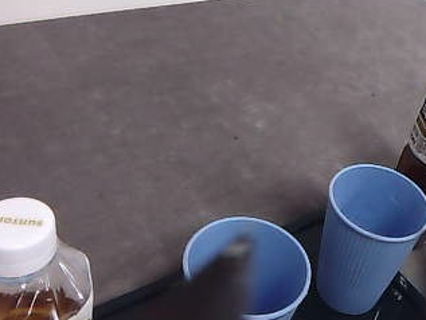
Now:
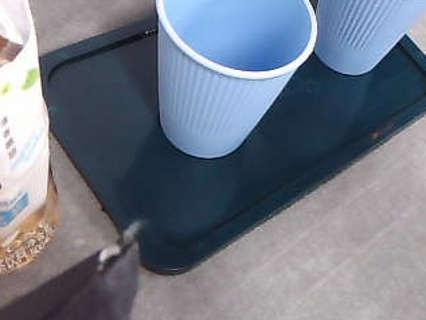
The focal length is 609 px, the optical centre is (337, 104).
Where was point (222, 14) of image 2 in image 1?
hidden
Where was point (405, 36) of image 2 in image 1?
[399, 275]
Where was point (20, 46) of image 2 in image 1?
[82, 303]
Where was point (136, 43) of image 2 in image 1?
[162, 296]
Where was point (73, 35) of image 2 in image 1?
[113, 291]
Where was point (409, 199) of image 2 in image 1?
out of view
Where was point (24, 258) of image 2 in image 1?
out of view
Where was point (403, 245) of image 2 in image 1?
out of view
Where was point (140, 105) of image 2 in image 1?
out of view
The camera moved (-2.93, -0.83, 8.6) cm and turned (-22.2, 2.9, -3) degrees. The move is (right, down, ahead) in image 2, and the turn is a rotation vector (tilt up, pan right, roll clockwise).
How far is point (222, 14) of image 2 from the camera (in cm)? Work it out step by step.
Match in image 1: hidden, so can't triangulate
Estimated depth ≈ 36.5 cm
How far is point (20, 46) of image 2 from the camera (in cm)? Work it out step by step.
Match in image 1: (82, 303)
Lens distortion: small
Without the rotation = (82, 303) rotated by (22.2, -2.9, 3) degrees = (53, 48)
Parallax in x = 53 − 20 = 33 px
Pixels from centre = 53 − 337 = -284 px
Depth = (focal length × move right − pixels from centre × move ahead) ÷ parallax = (609 × (-2.93) − (-284) × 8.6) ÷ 33 = (-1784.37 − (-2442.4)) ÷ 33 = 658.03 ÷ 33 = 19.9 cm
